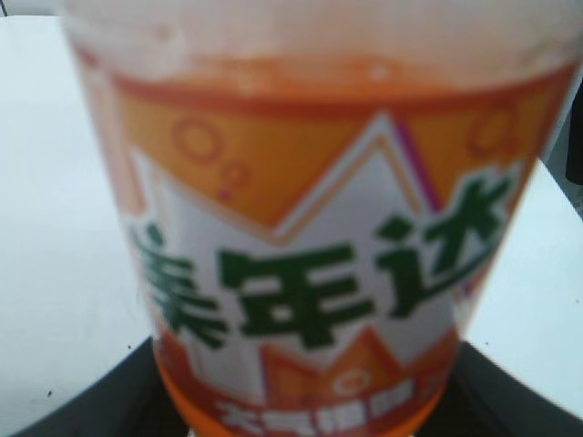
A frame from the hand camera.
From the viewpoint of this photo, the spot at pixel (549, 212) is 25cm away.
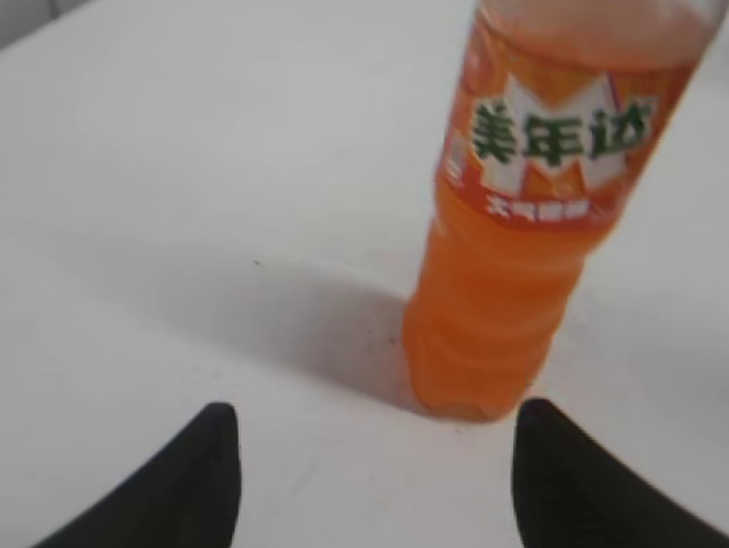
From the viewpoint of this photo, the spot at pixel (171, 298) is 25cm away.
